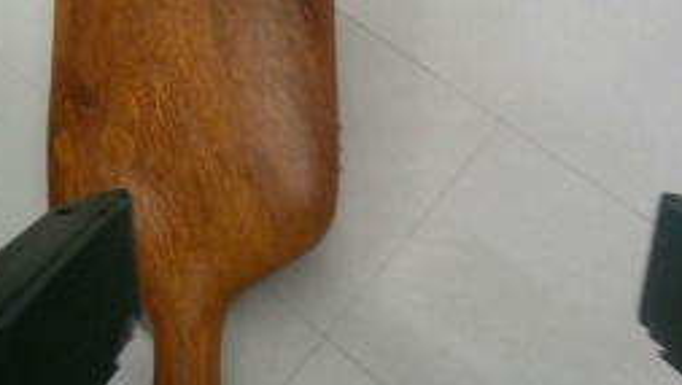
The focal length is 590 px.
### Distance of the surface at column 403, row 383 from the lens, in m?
Close to 0.173 meters.

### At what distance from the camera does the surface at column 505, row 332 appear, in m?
Close to 0.177 meters.

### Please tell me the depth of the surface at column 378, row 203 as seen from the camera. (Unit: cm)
19.1 centimeters or so.

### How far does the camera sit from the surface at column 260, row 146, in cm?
Estimated at 15.3 centimeters.

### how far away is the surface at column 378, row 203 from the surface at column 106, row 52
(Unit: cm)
Approximately 9.3 centimeters.

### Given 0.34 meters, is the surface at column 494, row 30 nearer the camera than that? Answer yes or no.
Yes

